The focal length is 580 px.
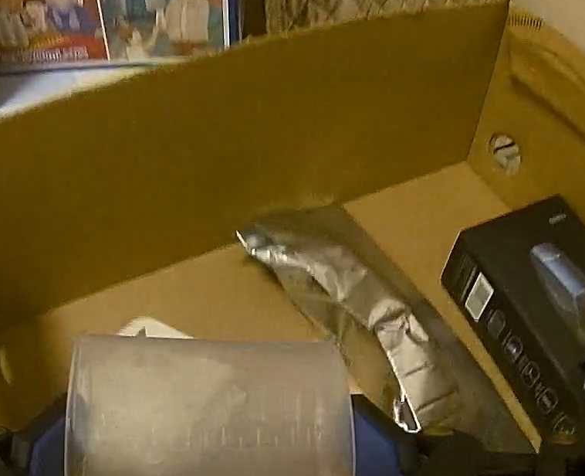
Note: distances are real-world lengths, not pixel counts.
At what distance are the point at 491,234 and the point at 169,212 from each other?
6.49 inches

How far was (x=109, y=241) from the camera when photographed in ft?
0.91

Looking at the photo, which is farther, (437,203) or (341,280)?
(437,203)

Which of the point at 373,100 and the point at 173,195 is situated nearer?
the point at 173,195

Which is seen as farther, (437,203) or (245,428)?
(437,203)

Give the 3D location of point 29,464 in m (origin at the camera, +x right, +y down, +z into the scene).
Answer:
(-0.050, 0.044, 0.097)

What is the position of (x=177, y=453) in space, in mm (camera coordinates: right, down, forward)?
(-25, 48, 121)

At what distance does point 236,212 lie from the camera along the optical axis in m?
0.31

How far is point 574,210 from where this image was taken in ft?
1.01

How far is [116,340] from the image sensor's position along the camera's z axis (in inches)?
5.36

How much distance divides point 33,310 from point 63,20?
0.25 meters

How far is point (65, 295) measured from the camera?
28.6cm

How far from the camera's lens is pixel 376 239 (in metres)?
0.34

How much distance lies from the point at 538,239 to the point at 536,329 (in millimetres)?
56

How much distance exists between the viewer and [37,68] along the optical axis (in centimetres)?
43.6

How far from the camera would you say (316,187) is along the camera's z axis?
328mm
